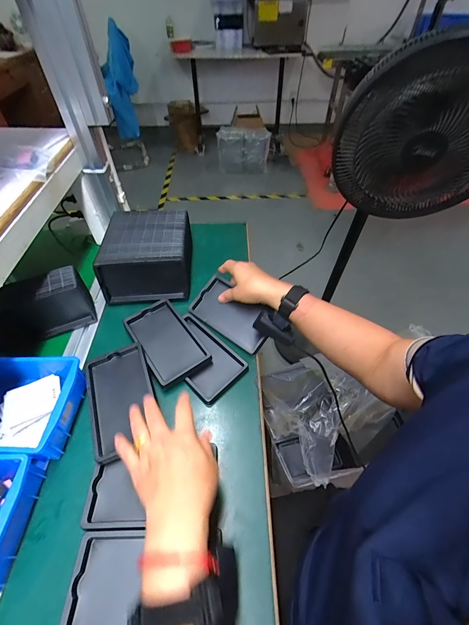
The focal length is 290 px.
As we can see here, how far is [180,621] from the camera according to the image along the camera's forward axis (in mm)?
208

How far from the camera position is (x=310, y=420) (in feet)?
2.399

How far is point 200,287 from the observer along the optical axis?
0.618 m

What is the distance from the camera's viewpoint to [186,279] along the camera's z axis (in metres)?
0.557

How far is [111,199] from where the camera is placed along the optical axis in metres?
0.636

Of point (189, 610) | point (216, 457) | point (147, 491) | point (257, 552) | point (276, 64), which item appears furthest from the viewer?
point (276, 64)

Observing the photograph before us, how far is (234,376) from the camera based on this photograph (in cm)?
47.5

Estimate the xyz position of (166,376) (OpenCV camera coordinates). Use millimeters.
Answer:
(-108, 103, 461)

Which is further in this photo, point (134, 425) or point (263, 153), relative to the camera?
point (263, 153)

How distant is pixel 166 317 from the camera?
0.545 metres

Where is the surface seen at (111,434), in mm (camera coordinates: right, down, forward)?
(-171, 170, 404)

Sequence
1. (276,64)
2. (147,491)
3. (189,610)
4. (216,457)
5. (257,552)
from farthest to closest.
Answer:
(276,64) > (216,457) > (257,552) > (147,491) > (189,610)

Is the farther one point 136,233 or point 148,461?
point 136,233

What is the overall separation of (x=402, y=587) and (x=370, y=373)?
0.250 meters

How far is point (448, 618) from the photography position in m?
0.160

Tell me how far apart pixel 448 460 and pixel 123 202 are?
72.7cm

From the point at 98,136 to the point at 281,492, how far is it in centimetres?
96.0

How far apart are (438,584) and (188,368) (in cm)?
36.2

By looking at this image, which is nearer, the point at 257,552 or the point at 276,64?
the point at 257,552

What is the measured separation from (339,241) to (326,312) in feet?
1.596

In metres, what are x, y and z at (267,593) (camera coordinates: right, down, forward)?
(0.036, 0.309, 0.319)

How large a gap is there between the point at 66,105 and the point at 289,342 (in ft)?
1.827

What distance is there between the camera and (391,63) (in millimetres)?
479
